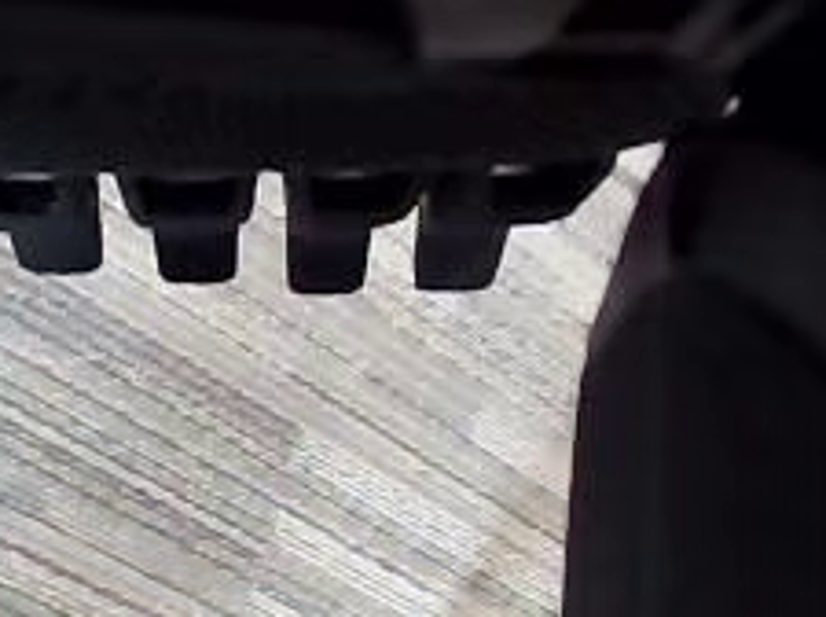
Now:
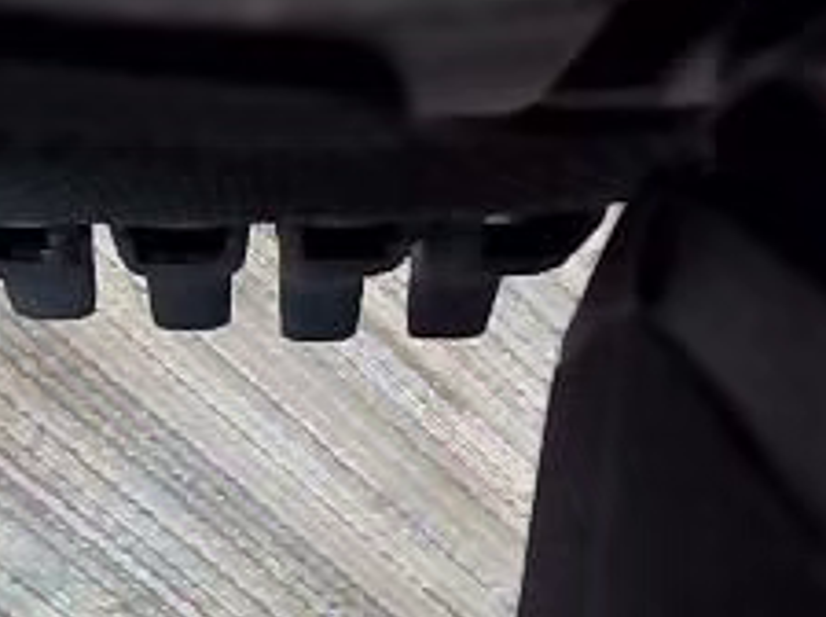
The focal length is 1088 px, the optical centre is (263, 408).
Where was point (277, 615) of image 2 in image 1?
[140, 423]
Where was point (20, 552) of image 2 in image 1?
out of view
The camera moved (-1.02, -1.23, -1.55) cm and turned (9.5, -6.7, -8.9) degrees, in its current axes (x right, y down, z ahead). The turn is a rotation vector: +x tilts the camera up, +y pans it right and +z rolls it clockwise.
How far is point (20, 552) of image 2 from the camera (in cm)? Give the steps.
Same point in image 1: out of view, so can't triangulate
Depth ≈ 45.9 cm
